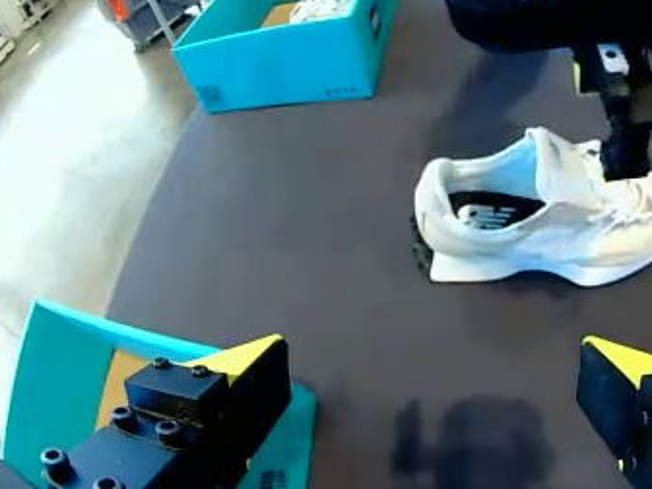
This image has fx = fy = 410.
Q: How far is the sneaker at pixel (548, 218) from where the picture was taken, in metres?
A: 0.291 m
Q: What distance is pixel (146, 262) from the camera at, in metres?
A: 0.543 m
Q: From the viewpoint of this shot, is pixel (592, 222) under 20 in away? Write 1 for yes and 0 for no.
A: 1
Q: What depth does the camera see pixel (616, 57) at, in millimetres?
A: 132 mm
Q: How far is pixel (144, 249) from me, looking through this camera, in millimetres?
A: 556 mm
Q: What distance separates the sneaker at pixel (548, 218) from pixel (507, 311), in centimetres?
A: 11.1 cm
